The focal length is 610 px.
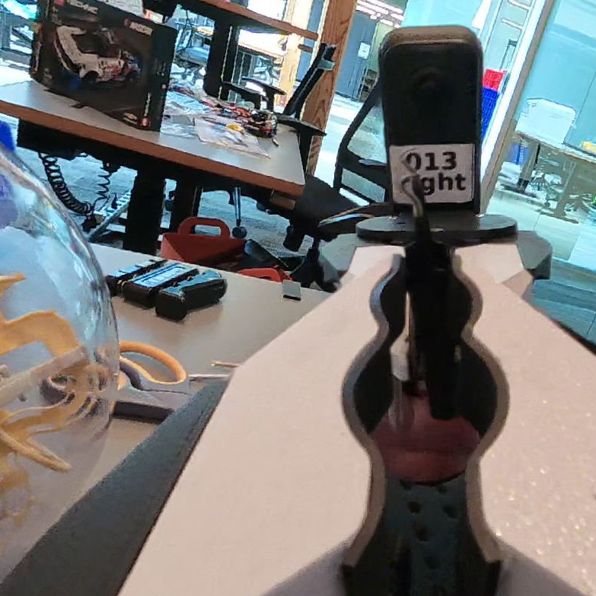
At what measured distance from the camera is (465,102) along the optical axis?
0.27m

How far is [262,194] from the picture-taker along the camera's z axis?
1783mm

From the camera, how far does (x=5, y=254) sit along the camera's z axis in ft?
0.70

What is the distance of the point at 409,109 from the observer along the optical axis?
271mm

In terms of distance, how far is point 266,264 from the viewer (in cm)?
221.0

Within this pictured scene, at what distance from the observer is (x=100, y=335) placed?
248mm

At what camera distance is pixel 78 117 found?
1664 mm

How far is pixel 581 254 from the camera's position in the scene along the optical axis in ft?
14.93

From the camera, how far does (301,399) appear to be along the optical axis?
0.09 metres
